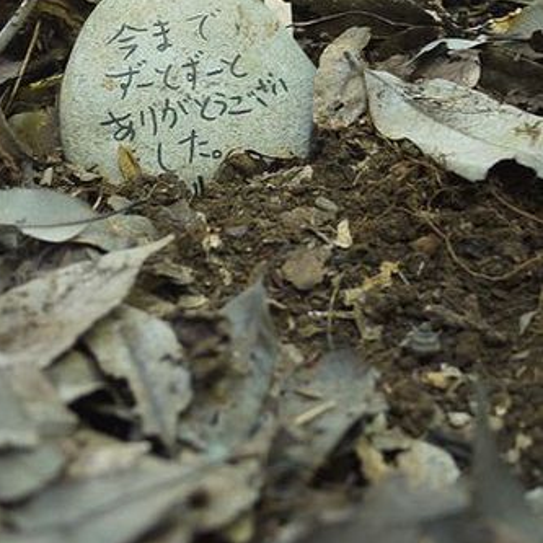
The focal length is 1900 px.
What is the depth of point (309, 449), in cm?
51.9
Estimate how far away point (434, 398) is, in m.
0.563
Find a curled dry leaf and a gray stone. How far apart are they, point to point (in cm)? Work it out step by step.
Curled dry leaf: pixel (54, 307), depth ≈ 54.0 cm
Gray stone: pixel (181, 82), depth ≈ 66.9 cm
Offset across the image ≈ 7.2 cm
Depth offset = 66.9 − 54.0 = 12.9 cm
Total distance = √(offset across the image² + depth offset²) = √(7.2² + 12.9²) = 14.8 cm
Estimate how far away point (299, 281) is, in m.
0.594
